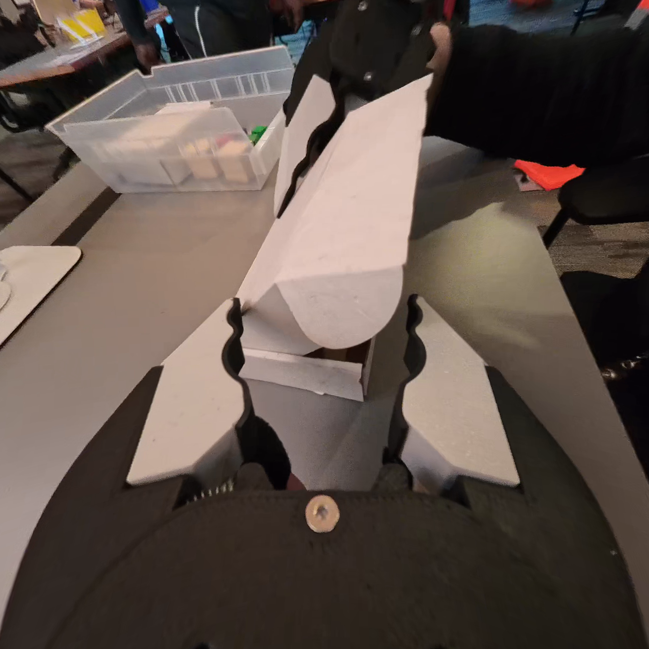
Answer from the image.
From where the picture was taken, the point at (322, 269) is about 91 mm away.
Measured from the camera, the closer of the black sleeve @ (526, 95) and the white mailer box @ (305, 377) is the white mailer box.
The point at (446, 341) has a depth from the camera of 98 mm.
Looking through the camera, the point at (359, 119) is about 159 mm away.
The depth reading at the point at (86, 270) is 347 mm.
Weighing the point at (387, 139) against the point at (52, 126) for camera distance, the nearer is the point at (387, 139).
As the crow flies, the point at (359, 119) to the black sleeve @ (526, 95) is 231 mm.
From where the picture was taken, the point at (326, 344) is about 105 mm away.
